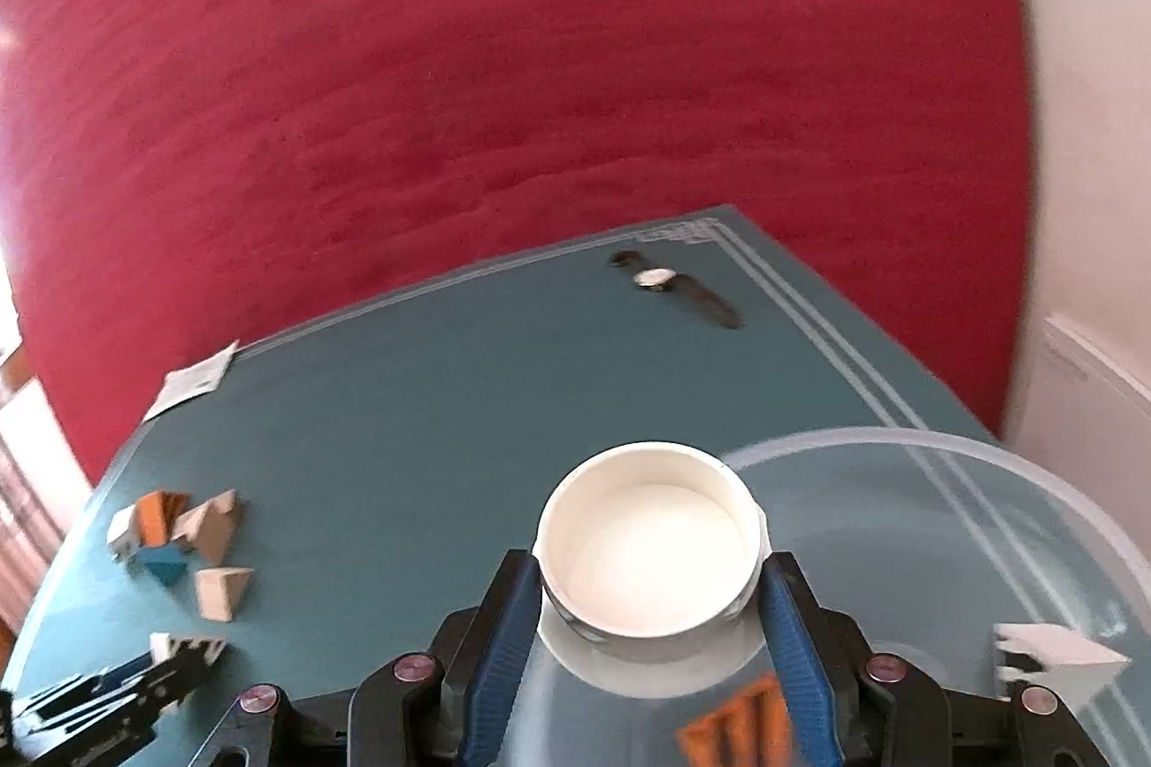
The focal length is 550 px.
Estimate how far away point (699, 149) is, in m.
0.551
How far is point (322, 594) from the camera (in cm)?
23.6
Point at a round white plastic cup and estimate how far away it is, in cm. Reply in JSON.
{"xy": [652, 540], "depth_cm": 13.0}
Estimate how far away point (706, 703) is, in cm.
16.9
